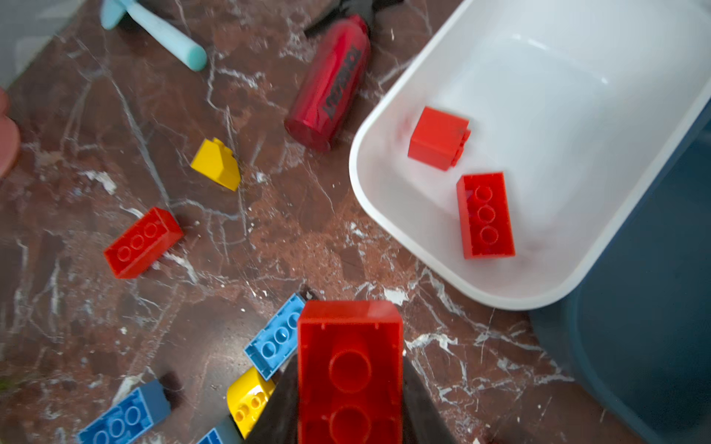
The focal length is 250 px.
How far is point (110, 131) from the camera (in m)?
0.296
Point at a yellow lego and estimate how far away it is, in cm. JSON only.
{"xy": [213, 162], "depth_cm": 23.4}
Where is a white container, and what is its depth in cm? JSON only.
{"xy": [578, 84], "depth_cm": 22.7}
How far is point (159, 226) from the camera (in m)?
0.240
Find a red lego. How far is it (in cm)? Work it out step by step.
Pixel: (349, 332)
Endpoints: (298, 372), (402, 372)
Apparent span = 402 − 298 = 104 px
Physical span ≈ 3.0 cm
Depth = focal length × physical span / apparent span = 250 × 3.0 / 104 = 7.2 cm
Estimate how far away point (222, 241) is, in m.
0.252
